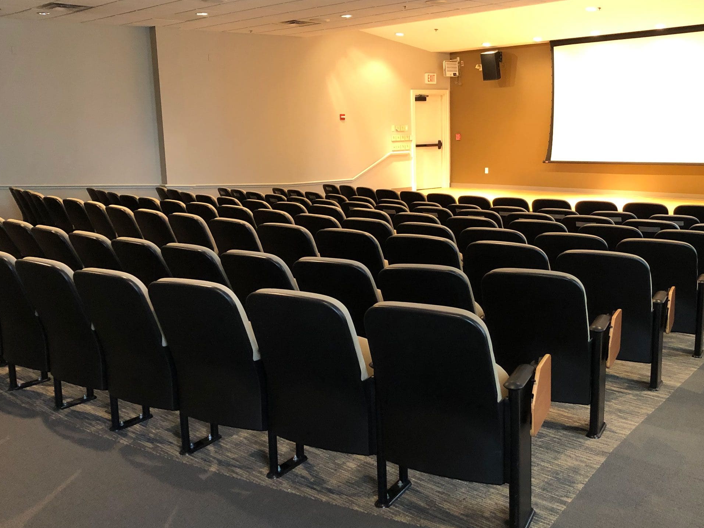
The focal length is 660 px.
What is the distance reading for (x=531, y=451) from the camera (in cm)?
266

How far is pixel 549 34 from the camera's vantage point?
13895mm

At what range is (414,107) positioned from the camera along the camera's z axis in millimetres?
16233

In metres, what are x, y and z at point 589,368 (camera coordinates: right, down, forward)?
(1.09, 0.48, 3.04)

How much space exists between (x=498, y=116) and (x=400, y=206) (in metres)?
9.44

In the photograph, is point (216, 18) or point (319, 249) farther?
point (216, 18)

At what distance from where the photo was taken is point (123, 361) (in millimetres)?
3266

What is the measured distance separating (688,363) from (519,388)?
256cm

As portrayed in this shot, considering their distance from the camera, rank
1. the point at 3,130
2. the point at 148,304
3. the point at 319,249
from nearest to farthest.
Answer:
the point at 148,304 < the point at 319,249 < the point at 3,130

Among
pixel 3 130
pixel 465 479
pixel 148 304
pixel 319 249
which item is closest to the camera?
pixel 465 479

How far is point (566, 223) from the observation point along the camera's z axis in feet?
19.1

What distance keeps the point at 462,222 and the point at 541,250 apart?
2310 mm

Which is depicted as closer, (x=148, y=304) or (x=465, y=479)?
(x=465, y=479)

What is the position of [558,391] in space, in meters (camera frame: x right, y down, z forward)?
(0.98, 0.61, 3.13)

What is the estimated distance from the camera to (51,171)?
447 inches

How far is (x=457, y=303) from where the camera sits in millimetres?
3072

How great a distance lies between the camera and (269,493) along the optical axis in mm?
2818

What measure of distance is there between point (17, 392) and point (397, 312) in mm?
2850

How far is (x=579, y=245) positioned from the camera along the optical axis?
4338 millimetres

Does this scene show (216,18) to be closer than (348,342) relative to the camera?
No

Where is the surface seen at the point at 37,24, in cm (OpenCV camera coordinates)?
(-509, -389, 1089)

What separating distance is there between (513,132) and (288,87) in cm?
566

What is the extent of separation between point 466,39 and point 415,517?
14.1 m
